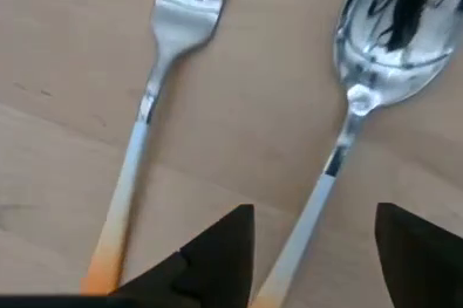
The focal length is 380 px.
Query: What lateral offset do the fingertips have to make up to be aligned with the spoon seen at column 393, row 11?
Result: Around 0.027 metres right.
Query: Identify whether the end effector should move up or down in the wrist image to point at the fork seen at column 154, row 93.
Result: Direction: up.
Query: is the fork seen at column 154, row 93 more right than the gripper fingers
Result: no
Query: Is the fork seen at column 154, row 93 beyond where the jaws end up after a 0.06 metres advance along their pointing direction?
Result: no
